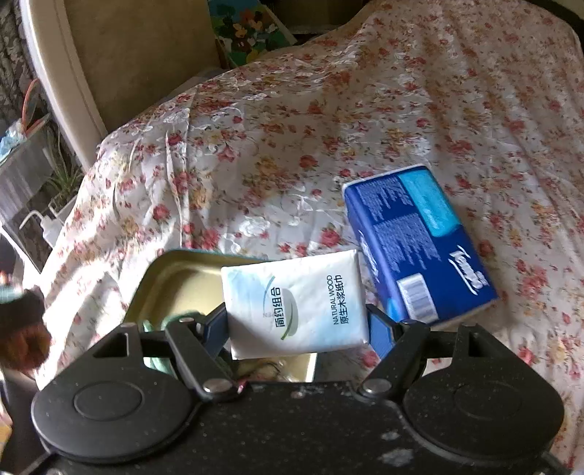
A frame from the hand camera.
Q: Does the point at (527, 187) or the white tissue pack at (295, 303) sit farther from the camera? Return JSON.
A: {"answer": "point at (527, 187)"}
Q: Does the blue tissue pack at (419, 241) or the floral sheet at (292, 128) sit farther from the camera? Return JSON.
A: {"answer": "floral sheet"}
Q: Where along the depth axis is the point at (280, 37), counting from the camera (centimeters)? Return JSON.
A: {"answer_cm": 65.7}
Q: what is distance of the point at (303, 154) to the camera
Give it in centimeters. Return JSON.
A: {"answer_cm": 36.0}
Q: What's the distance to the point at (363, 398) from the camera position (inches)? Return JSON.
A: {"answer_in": 2.1}
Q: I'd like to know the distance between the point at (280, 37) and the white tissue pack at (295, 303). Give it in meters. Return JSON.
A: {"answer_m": 0.839}
